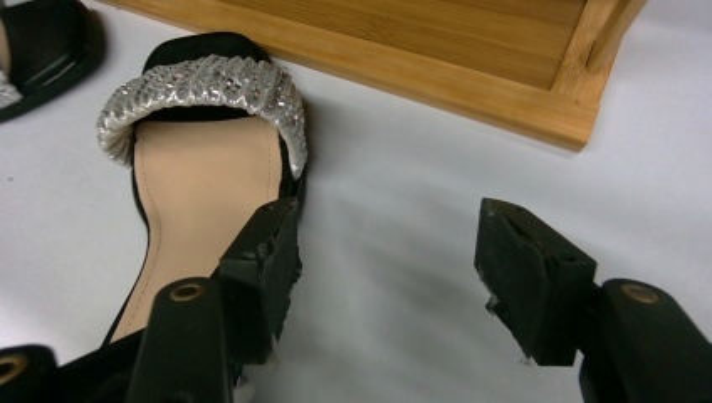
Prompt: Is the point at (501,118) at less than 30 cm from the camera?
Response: Yes

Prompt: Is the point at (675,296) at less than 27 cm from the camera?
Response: Yes

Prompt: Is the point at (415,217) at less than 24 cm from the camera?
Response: Yes

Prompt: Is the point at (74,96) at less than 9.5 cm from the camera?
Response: No

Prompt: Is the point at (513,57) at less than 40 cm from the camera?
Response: Yes

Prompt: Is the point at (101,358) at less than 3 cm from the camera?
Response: No

